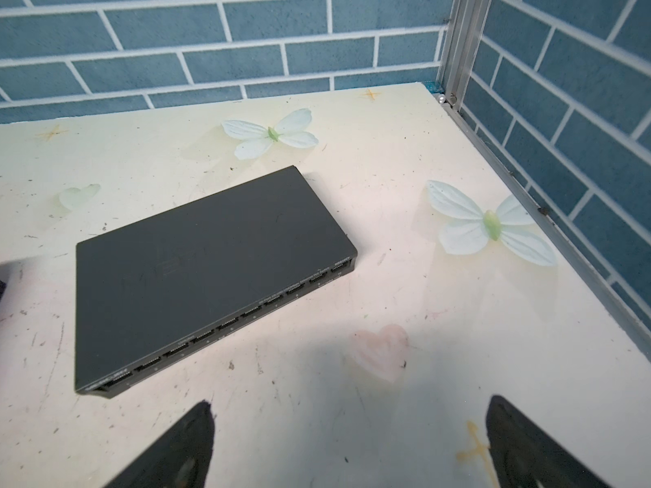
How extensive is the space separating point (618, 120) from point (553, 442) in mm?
254

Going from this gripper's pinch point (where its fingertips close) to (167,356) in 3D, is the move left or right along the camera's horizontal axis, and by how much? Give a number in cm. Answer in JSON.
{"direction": "left", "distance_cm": 9.7}

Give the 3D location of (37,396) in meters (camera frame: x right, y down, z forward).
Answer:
(-0.163, 0.082, 0.166)

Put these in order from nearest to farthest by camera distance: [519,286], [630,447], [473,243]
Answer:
[630,447], [519,286], [473,243]

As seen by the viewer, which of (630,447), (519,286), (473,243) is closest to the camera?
(630,447)

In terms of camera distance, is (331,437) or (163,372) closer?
(331,437)

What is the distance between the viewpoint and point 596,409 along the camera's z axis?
0.14 metres

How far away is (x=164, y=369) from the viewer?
16.9 cm

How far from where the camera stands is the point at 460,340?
16.5 centimetres

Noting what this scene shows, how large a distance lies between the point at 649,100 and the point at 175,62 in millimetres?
483

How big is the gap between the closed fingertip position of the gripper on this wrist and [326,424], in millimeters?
63

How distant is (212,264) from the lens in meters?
0.18

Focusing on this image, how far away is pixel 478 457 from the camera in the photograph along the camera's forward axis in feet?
0.42

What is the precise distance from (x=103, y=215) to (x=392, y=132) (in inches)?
11.48

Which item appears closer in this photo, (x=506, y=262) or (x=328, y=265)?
(x=328, y=265)

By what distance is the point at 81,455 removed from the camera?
0.477 ft

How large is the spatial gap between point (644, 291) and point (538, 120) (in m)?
0.19

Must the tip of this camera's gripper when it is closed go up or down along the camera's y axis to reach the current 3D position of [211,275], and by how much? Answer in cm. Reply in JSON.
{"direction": "up", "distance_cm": 3.5}

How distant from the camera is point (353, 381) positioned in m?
0.16

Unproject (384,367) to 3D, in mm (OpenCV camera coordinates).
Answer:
(36, 69, 159)

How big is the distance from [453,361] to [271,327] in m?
0.12

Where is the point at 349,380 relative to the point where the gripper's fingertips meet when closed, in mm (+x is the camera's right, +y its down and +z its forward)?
(8, 20, 64)

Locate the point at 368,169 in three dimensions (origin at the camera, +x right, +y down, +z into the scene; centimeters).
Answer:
(4.4, -6.8, 27.5)

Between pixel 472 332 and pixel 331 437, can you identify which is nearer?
pixel 331 437

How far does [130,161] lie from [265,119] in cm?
14.9

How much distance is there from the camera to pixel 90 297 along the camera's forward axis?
17.6cm

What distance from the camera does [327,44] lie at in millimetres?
378
